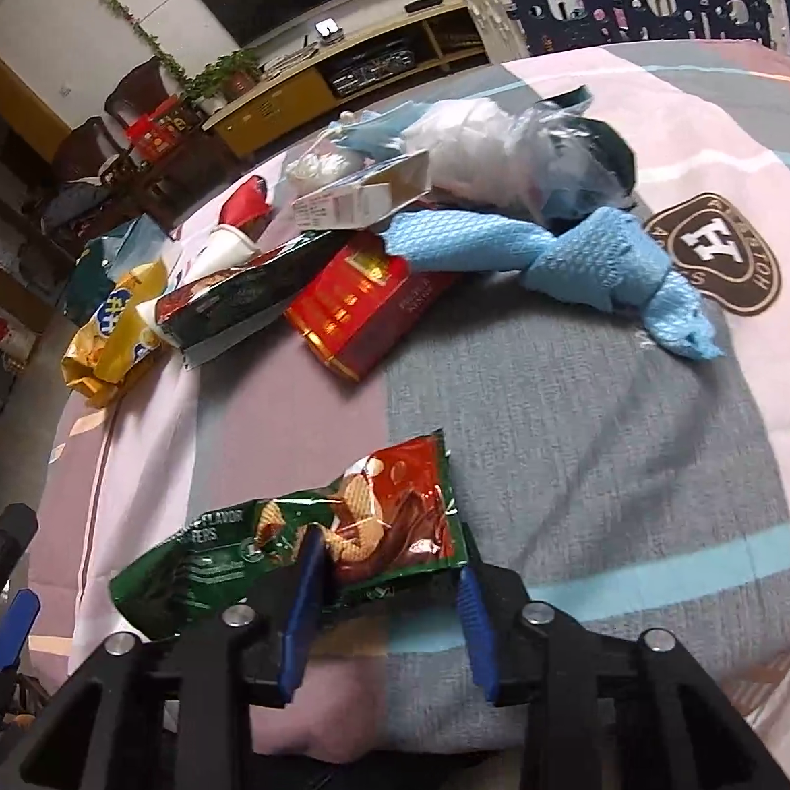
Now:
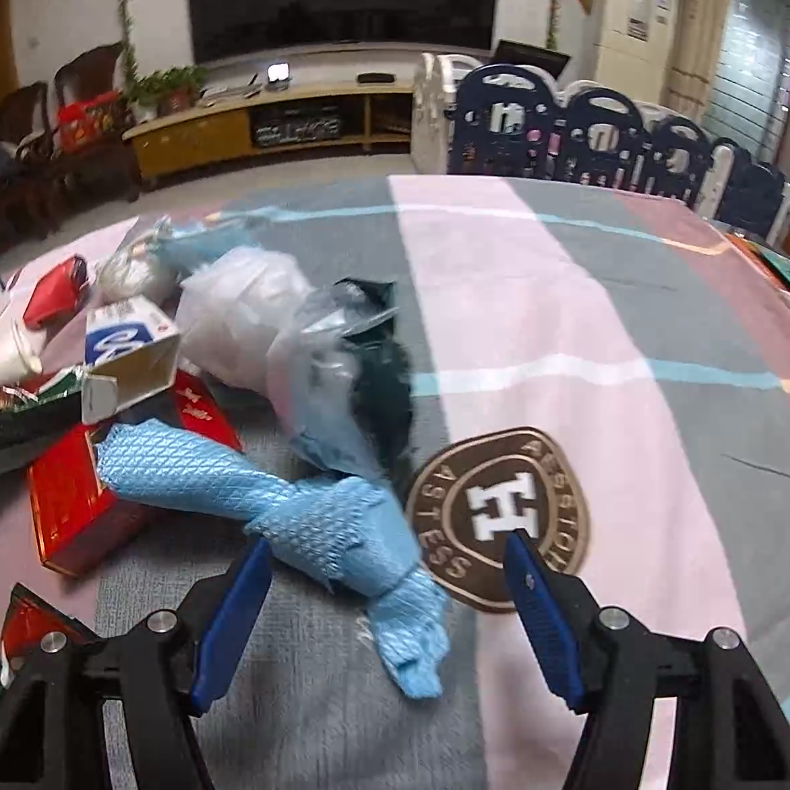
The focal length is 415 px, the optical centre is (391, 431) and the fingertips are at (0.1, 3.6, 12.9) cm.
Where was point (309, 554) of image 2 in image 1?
[592, 268]
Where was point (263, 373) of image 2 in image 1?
[503, 165]
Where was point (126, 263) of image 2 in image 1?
[316, 159]
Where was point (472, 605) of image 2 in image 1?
[718, 303]
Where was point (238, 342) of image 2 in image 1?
[473, 154]
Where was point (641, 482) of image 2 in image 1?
out of view
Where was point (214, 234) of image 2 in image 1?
[395, 114]
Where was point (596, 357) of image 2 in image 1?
[735, 154]
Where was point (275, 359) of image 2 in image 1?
[514, 148]
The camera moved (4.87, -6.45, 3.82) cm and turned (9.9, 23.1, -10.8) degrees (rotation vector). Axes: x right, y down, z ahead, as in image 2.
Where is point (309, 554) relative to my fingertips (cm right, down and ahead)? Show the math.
In image 1: (592, 268)
Lens distortion: too large to triangulate
Depth ≈ 12.5 cm
Right of the camera ≈ -2.6 cm
Down from the camera ≈ 3.9 cm
Offset = (right, down, depth) − fingertips = (-2.6, 3.9, 12.5) − (0.1, 3.6, 12.9) = (-2.7, 0.3, -0.4) cm
Between the fingers? maybe
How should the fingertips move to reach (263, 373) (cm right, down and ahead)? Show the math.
In image 1: (503, 165)
Lens distortion: too large to triangulate
Depth ≈ 16.1 cm
Right of the camera ≈ -5.2 cm
Down from the camera ≈ -2.3 cm
Offset = (right, down, depth) − fingertips = (-5.2, -2.3, 16.1) − (0.1, 3.6, 12.9) = (-5.3, -5.9, 3.2) cm
Between the fingers? no
